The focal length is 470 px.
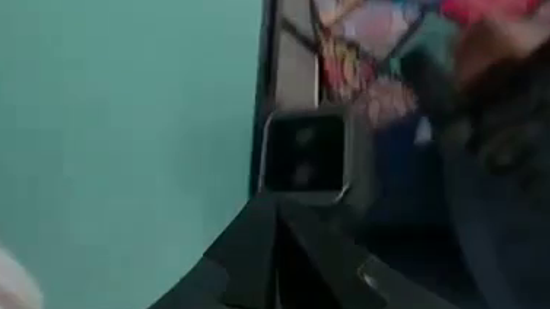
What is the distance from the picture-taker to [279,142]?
230mm

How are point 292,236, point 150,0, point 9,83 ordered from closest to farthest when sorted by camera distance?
point 292,236 → point 9,83 → point 150,0

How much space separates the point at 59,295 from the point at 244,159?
0.111m

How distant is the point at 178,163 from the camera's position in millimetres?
191

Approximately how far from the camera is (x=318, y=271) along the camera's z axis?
7.2cm

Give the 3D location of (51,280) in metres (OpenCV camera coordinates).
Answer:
(-0.068, 0.039, 0.139)

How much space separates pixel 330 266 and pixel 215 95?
154 millimetres

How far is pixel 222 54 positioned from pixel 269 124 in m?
0.041

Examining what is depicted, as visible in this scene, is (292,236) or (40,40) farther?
(40,40)

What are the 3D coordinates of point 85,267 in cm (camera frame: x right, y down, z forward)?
(-6.2, 3.7, 14.9)

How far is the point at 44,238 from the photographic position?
138mm

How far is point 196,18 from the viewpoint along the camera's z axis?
8.21 inches

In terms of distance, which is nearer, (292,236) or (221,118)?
(292,236)

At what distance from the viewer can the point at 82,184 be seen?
15.1 centimetres

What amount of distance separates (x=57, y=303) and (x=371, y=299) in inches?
4.47

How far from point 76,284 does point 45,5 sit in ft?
0.298

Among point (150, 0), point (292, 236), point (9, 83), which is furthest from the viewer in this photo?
point (150, 0)

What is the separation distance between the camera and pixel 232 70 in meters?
0.229

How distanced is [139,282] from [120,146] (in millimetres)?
49

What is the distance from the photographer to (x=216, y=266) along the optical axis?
0.234ft

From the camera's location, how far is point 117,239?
0.529 ft

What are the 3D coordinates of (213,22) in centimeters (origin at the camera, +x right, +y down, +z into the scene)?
(-2.9, -6.2, 22.0)

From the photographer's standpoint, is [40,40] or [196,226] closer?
[40,40]
